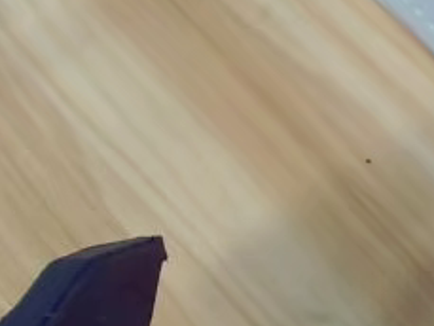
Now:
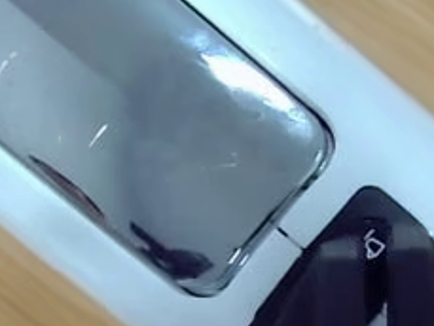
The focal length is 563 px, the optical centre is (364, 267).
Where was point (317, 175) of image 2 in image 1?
out of view
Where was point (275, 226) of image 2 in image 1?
out of view
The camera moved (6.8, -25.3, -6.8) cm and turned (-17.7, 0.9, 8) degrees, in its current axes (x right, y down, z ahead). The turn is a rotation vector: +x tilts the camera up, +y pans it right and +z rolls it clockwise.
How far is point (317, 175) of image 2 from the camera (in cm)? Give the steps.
Match in image 1: out of view, so can't triangulate
Depth by eye ≈ 12.5 cm
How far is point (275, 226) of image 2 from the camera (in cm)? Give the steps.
Match in image 1: out of view, so can't triangulate
Depth by eye ≈ 12.3 cm
